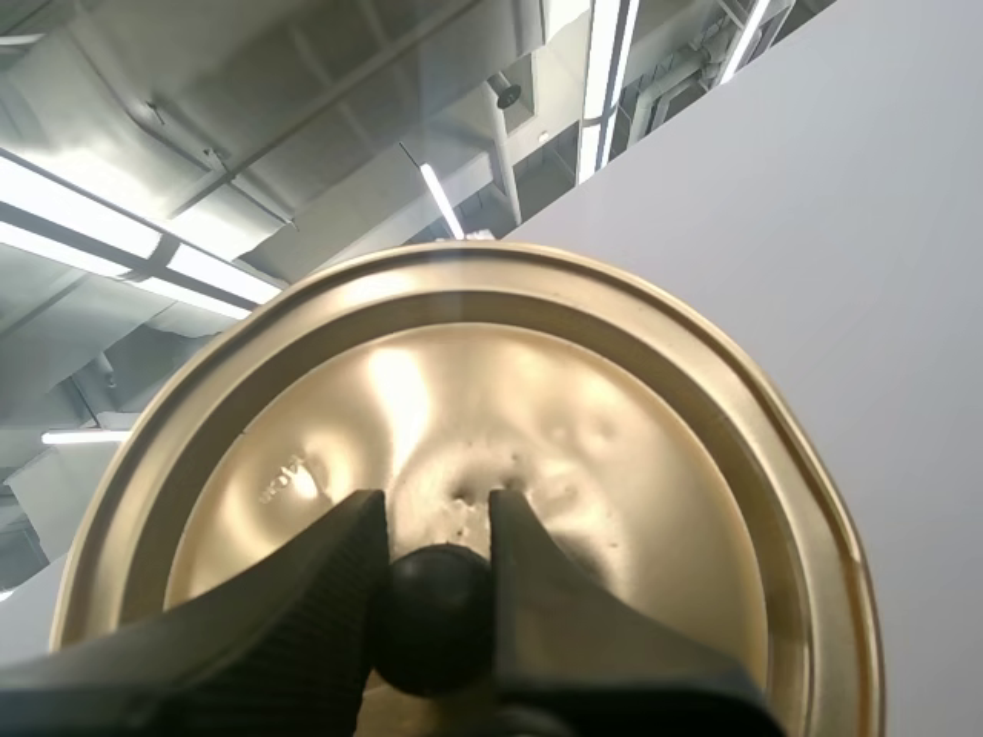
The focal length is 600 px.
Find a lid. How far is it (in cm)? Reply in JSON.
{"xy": [615, 462], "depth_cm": 13.5}
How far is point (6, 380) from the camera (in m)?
2.18
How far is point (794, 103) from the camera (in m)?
0.47
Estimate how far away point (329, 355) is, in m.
0.14
